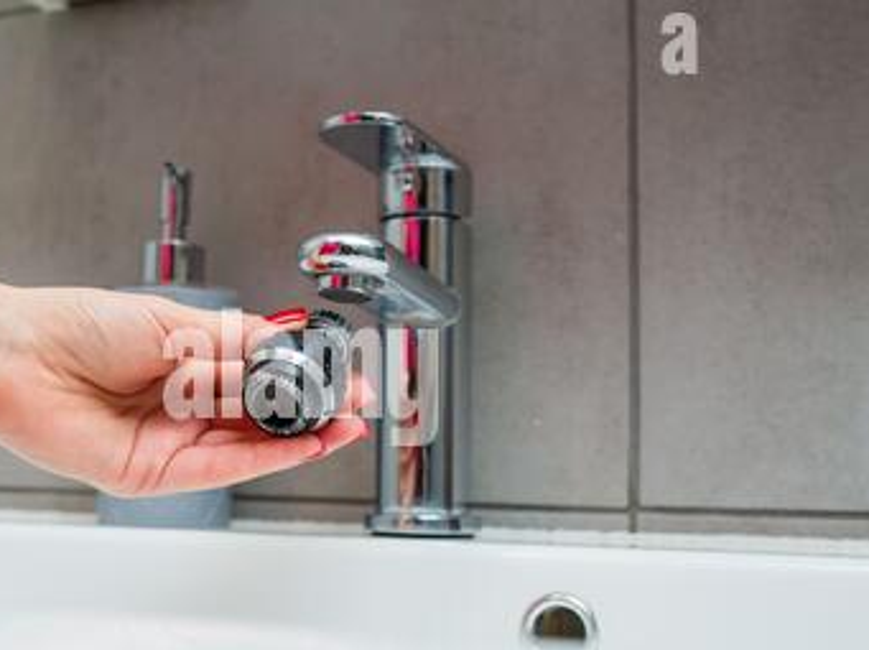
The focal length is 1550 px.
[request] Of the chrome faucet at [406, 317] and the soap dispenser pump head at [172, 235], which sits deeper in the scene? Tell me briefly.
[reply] the soap dispenser pump head
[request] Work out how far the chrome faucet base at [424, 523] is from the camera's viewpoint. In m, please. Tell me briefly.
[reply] Looks like 0.647 meters.
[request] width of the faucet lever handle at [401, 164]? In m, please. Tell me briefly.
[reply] 0.039 meters or so.
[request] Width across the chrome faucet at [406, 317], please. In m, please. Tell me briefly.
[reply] Maybe 0.056 meters.
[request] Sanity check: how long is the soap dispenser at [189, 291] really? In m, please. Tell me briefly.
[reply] It's 0.163 meters long.
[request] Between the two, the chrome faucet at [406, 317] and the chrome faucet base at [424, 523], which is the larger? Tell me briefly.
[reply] The chrome faucet wins.
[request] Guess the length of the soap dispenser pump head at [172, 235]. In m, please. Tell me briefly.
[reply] It's about 0.055 meters long.
